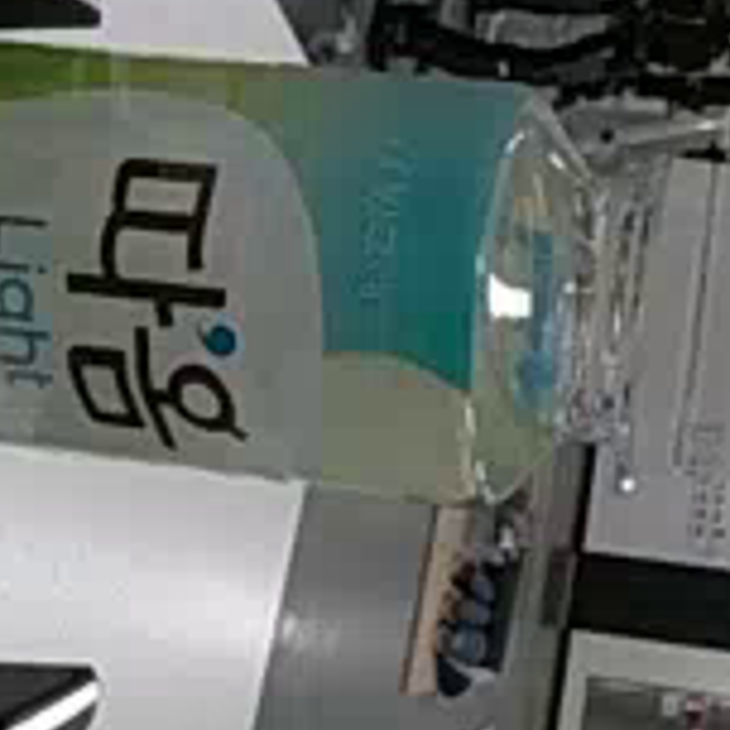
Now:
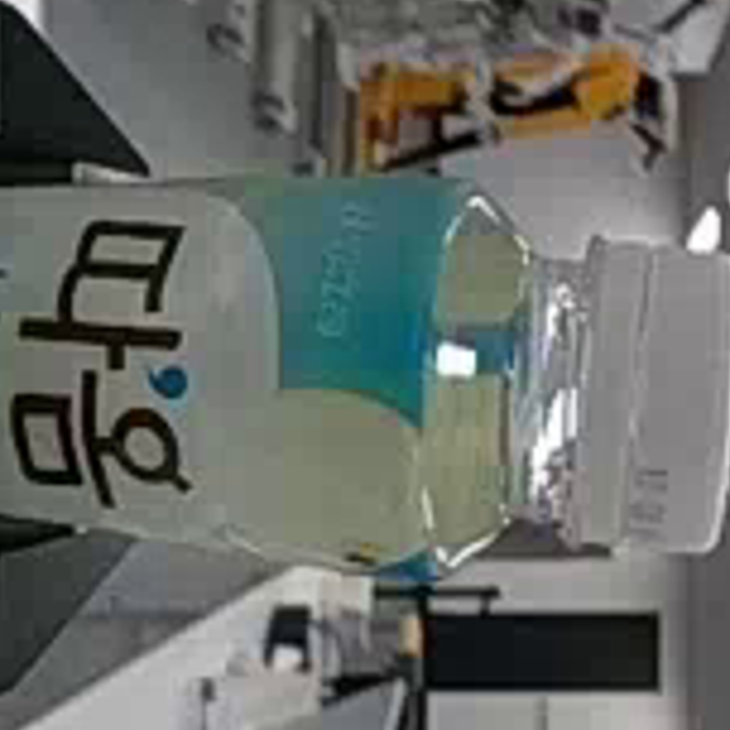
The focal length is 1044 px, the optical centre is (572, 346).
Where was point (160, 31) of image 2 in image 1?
hidden
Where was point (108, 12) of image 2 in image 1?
hidden
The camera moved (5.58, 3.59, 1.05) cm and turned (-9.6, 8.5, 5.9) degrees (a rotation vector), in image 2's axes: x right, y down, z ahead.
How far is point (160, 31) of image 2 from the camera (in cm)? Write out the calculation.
In image 1: hidden, so can't triangulate
Depth ≈ 306.9 cm
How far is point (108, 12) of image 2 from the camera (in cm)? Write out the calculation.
In image 1: hidden, so can't triangulate
Depth ≈ 271.0 cm
